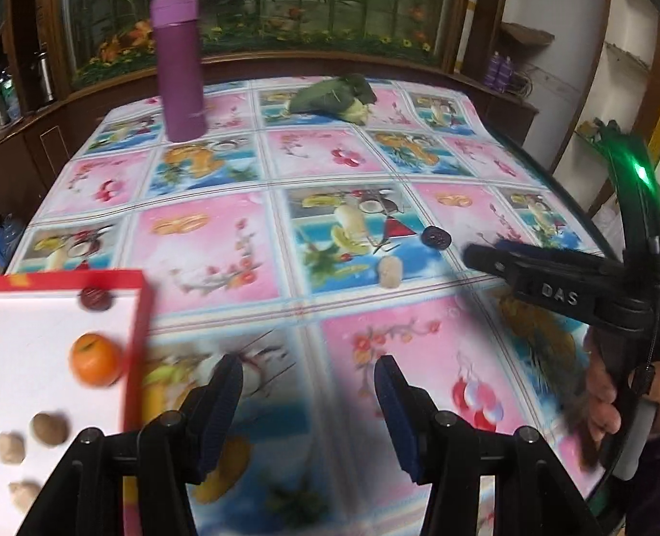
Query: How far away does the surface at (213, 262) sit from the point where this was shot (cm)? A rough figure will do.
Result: 22
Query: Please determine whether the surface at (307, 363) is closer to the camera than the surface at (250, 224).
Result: yes
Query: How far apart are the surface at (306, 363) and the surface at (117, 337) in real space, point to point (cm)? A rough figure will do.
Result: 13
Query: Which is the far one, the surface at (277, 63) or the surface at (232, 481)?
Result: surface at (277, 63)
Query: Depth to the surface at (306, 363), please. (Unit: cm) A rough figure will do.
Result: 17
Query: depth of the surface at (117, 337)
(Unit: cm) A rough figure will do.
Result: 16
